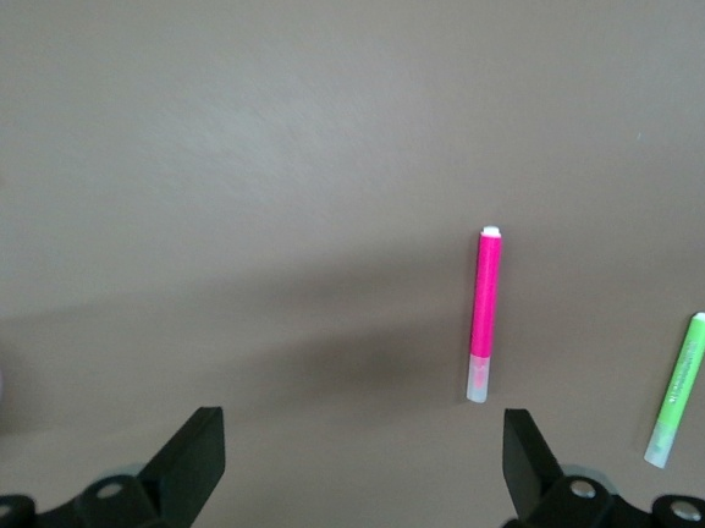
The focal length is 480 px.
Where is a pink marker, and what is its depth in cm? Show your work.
Pixel: (490, 249)
Endpoints: (475, 401), (492, 227)
Span in pixels = √((492 - 475)² + (401 - 227)²) = 175 px
True span ≈ 13.5 cm
Depth = focal length · true span / span in pixels = 480 · 13.5 / 175 = 37.0 cm
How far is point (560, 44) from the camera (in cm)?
35.1
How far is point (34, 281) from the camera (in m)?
0.315
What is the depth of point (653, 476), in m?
0.399
